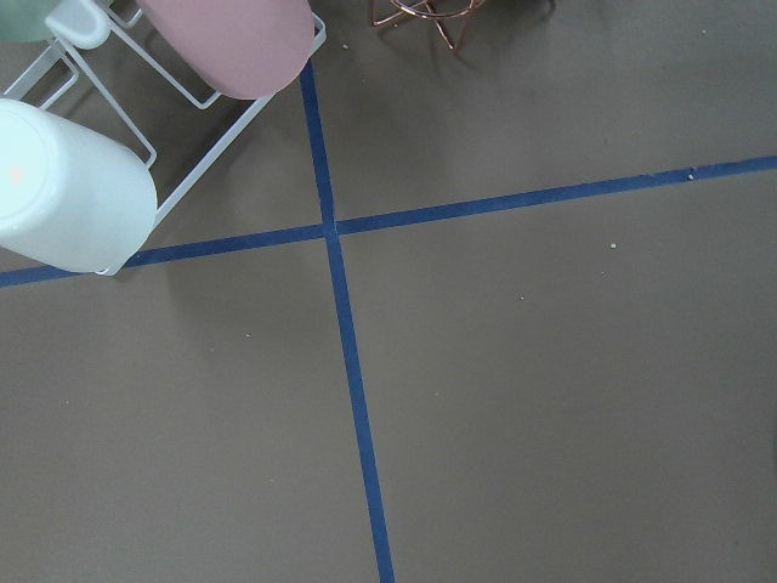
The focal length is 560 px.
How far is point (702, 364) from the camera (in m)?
0.403
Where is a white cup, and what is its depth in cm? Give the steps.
Pixel: (77, 193)
Edge pixels: (37, 260), (90, 130)
Apparent size = √((90 − 37)² + (260 − 130)²) = 140 px
Actual size ≈ 6.5 cm
Distance from the camera = focal length × actual size / apparent size = 560 × 6.5 / 140 = 26.0 cm
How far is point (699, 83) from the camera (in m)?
0.411
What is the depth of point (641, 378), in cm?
40.0
